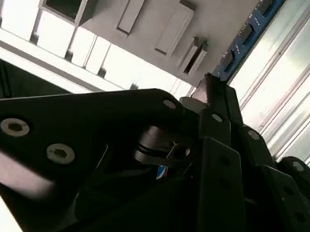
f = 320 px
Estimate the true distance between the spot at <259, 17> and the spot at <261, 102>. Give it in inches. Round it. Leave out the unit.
8
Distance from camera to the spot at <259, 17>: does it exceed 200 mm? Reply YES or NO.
NO
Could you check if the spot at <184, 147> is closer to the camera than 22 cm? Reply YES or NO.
YES
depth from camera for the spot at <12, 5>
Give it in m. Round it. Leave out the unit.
0.34
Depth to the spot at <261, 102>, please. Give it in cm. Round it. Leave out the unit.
35
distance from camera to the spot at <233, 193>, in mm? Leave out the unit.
80
